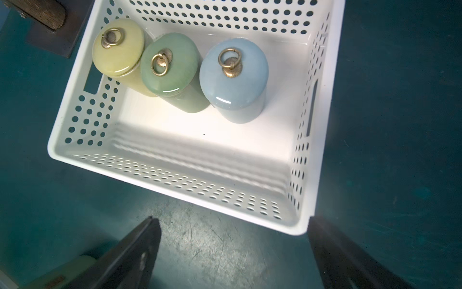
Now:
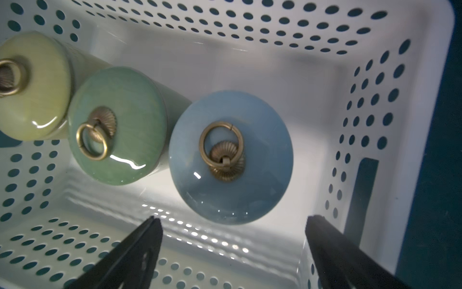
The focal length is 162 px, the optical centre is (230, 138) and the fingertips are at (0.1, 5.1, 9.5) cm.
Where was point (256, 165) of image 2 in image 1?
[247, 69]
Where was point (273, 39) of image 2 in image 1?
[261, 26]
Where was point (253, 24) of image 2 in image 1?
[248, 15]
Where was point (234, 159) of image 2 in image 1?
[235, 63]
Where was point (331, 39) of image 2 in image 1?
[294, 21]
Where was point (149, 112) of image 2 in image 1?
[190, 50]
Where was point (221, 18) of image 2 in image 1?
[229, 13]
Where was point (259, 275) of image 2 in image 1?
[255, 190]
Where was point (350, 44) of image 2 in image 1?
[306, 25]
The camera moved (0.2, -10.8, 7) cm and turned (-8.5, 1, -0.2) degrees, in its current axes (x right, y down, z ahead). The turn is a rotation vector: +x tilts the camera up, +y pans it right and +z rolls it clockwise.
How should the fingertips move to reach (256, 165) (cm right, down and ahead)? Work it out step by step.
Same point in image 1: (247, 69)
Lens distortion: small, but non-square pixels can throw off triangulation
Depth ≈ 9.2 cm
Right of the camera = (x - centre x) * depth / focal length = (256 - 230) * 9.2 / 162 = 1.5 cm
Down from the camera = (y - centre y) * depth / focal length = (165 - 138) * 9.2 / 162 = 1.5 cm
From the fingertips = (right, down, depth) - fingertips = (1.5, 1.5, 9.2) - (0.1, 5.1, 9.5) = (1.4, -3.6, -0.3) cm
Is that point where the fingertips would close? no
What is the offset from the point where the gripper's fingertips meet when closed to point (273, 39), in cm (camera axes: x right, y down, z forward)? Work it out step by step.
Same point in image 1: (261, 26)
Lens distortion: small, but non-square pixels can throw off triangulation
Depth ≈ 15.4 cm
Right of the camera ≈ 4.1 cm
Down from the camera ≈ -8.7 cm
From the fingertips = (right, down, depth) - fingertips = (4.1, -8.7, 15.4) - (0.1, 5.1, 9.5) = (4.0, -13.8, 5.9) cm
Is that point where the fingertips would close? no
